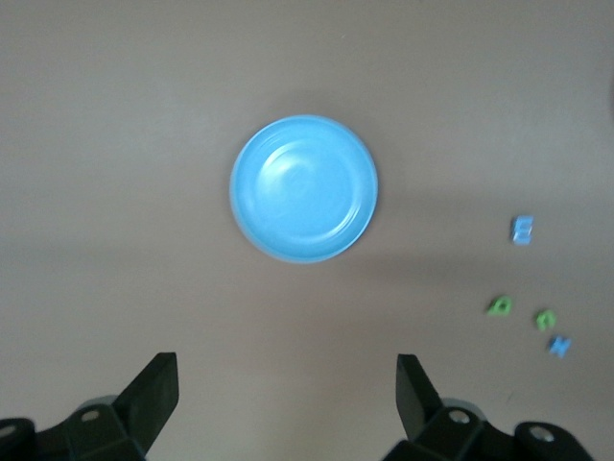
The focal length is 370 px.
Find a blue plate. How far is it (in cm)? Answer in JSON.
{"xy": [303, 181], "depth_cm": 52.7}
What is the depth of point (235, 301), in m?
0.569
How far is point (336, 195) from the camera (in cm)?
52.9
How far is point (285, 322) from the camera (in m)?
0.574
